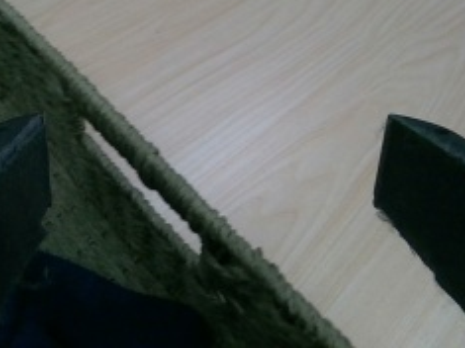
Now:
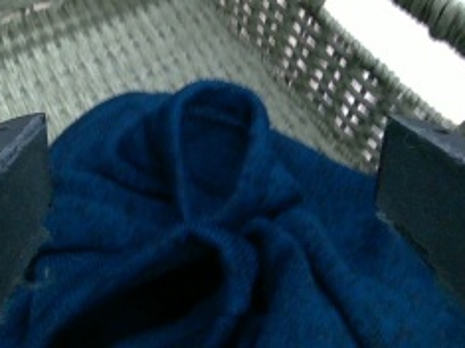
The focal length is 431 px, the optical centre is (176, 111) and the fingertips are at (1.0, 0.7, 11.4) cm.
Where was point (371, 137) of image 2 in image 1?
[154, 256]
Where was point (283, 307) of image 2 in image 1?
out of view
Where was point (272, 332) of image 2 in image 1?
out of view
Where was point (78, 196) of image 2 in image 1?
out of view
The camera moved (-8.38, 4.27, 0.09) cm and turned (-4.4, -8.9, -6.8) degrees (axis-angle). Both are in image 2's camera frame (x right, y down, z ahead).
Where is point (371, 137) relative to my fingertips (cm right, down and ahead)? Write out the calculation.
Match in image 1: (154, 256)
Lens distortion: small
With the camera's turn undone = (154, 256) rotated by (4.4, 8.9, 6.8) degrees = (206, 221)
Disparity in x = 206 - 371 = -165 px
Pixels from centre = 206 - 176 = 30 px
Depth = (focal length * move right - pixels from centre * move ahead) / disparity = (431 * (-8.38) - 30 * 0.09) / (-165) = (-3611.78 - 2.7) / (-165) = -3614.48 / (-165) = 21.9 cm
Right of the camera = (x - centre x) * depth / focal length = (371 - 176) * 21.9 / 431 = 9.9 cm
Down from the camera = (y - centre y) * depth / focal length = (137 - 111) * 21.9 / 431 = 1.3 cm
From the fingertips = (right, down, depth) - fingertips = (9.9, 1.3, 21.9) - (1.0, 0.7, 11.4) = (8.9, 0.6, 10.5) cm
If I closed now, would that point be between the fingertips? no
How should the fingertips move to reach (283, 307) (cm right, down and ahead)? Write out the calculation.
Match in image 1: out of view, so can't triangulate
Depth by eye ≈ 14.8 cm
Right of the camera = (x - centre x) * depth / focal length = (283 - 176) * 14.8 / 431 = 3.7 cm
Down from the camera = (y - centre y) * depth / focal length = (307 - 111) * 14.8 / 431 = 6.7 cm
From the fingertips = (right, down, depth) - fingertips = (3.7, 6.7, 14.8) - (1.0, 0.7, 11.4) = (2.7, 6.0, 3.4) cm
If I closed now, would that point be between the fingertips? no
